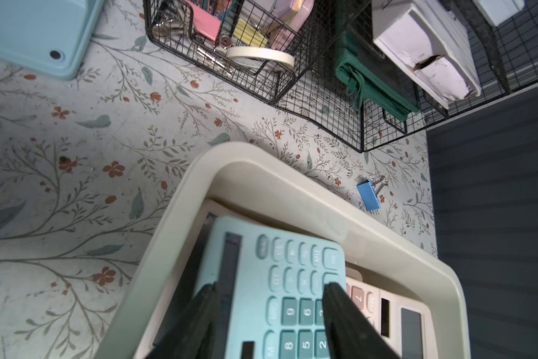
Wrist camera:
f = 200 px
(1) Compute the left/right, up/down and forward/back components of the move to the black basket at (305, 90), in the hand frame.
1. 0.069 meters to the left, 0.057 meters up, 0.337 meters forward
2. 0.069 meters to the left, 0.057 meters down, 0.337 meters forward
3. 0.069 meters to the right, 0.057 meters up, 0.337 meters forward
4. 0.069 meters to the right, 0.057 meters down, 0.337 meters forward
Solution: 3
(2) how far r the fingers from the blue calculator at (271, 268)
1. 0.015 meters
2. 0.048 meters
3. 0.008 meters
4. 0.027 meters
Solution: 2
(3) From the tips of the fingers, how far is it to the blue clip at (368, 195)?
1. 0.609 meters
2. 0.106 meters
3. 0.339 meters
4. 0.189 meters
Solution: 3
